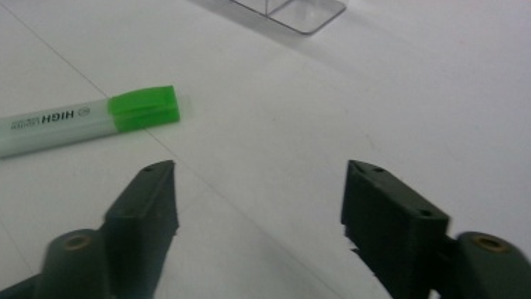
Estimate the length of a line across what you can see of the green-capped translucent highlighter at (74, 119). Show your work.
Real span ≈ 2.1 cm
Endpoints: (72, 106), (79, 139)
Span in pixels = sqrt((79 - 72)^2 + (139 - 106)^2) = 34 px
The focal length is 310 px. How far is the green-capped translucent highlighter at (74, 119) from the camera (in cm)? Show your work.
Distance from the camera = focal length * real span / span in pixels = 310 * 2.1 / 34 = 19.1 cm
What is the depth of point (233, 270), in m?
0.145
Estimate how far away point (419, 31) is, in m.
0.240
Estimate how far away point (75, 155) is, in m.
0.186
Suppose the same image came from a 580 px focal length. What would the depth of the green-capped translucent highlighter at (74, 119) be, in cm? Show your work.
Distance from the camera = focal length * real span / span in pixels = 580 * 2.1 / 34 = 35.8 cm
